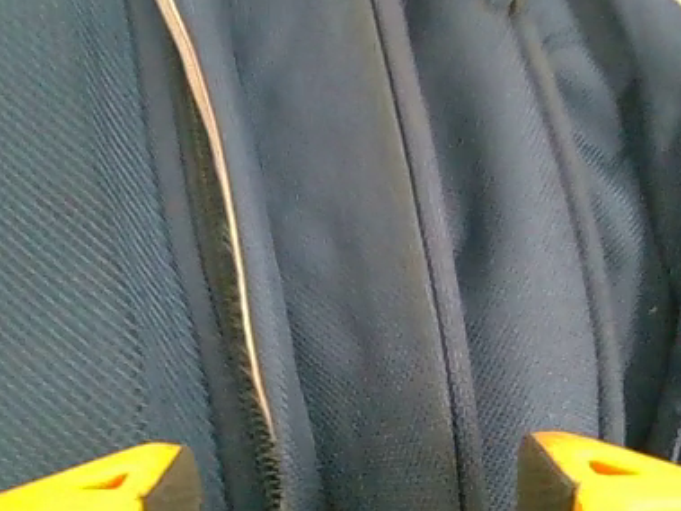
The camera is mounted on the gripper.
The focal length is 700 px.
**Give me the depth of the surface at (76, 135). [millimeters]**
about 144 mm

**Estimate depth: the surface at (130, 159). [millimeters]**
about 142 mm

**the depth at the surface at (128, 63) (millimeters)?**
about 148 mm

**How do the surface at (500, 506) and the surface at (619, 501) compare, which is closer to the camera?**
the surface at (619, 501)

